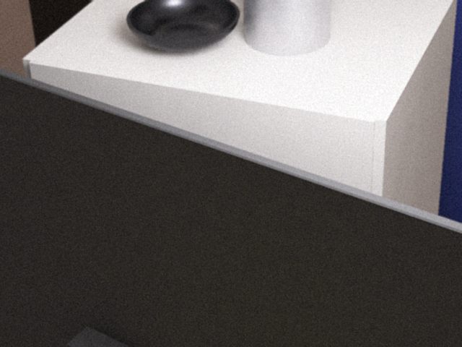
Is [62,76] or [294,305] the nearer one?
[294,305]

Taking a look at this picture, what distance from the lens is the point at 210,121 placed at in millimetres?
881

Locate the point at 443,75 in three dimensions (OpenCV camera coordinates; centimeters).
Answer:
(20.9, -9.6, 102.9)

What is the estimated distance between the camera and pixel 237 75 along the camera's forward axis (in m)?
0.89

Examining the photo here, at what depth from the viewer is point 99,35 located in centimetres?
96.6

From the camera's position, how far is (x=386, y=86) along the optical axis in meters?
0.86

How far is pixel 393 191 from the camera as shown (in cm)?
89.8

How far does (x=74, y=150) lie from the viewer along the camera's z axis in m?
0.74

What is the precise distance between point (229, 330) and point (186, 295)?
4.0 centimetres

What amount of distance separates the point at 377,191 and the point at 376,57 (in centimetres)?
12.7

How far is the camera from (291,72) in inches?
35.10

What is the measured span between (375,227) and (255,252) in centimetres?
10.1

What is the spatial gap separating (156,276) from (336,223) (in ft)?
0.59

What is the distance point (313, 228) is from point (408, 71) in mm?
287

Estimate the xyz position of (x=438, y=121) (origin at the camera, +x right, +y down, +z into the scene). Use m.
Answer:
(0.208, -0.052, 1.051)

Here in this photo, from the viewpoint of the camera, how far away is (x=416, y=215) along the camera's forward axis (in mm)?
592

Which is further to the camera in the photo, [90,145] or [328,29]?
[328,29]

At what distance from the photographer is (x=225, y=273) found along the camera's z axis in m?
0.71

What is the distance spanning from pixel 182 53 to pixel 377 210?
0.37m

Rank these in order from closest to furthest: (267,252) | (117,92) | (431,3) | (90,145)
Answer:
(267,252) < (90,145) < (117,92) < (431,3)

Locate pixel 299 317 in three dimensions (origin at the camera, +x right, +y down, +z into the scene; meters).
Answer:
(0.045, 0.095, 0.690)

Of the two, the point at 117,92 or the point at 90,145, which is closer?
the point at 90,145

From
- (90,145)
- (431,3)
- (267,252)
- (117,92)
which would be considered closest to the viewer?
(267,252)
